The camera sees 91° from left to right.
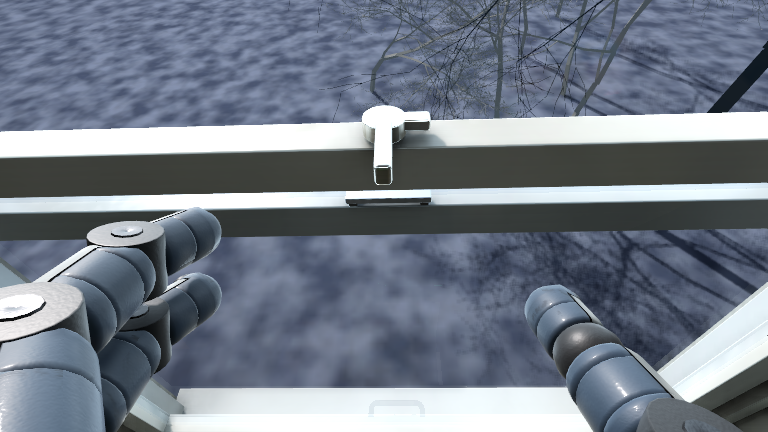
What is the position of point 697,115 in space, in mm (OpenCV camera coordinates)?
(205, -66, 247)

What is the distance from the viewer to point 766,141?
228 mm

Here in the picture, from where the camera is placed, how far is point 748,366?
469 millimetres

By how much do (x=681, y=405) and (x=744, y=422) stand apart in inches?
28.87

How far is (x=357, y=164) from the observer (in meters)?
0.24

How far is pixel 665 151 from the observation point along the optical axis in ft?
0.77

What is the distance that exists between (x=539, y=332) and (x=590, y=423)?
3.0 centimetres

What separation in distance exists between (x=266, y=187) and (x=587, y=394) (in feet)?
0.73

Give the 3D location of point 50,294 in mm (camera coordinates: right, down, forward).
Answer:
(-58, 14, 66)

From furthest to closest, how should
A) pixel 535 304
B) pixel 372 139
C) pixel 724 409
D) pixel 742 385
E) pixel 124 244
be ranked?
pixel 724 409, pixel 742 385, pixel 372 139, pixel 535 304, pixel 124 244

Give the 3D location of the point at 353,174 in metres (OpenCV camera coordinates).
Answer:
(-0.020, -0.027, 0.249)

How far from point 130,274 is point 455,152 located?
0.19 meters

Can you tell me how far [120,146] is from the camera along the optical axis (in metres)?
0.25

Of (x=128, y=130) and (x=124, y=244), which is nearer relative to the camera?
(x=124, y=244)

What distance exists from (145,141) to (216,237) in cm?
18.0

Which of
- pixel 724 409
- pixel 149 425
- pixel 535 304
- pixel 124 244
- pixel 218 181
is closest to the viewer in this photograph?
pixel 124 244

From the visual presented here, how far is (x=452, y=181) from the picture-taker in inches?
9.96

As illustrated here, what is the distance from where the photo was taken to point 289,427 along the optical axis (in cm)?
70.9

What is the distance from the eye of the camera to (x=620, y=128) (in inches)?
9.45

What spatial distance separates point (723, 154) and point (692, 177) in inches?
0.81

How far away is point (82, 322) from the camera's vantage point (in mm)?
65

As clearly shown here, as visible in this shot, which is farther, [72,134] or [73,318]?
[72,134]

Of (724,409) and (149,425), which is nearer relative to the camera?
(724,409)
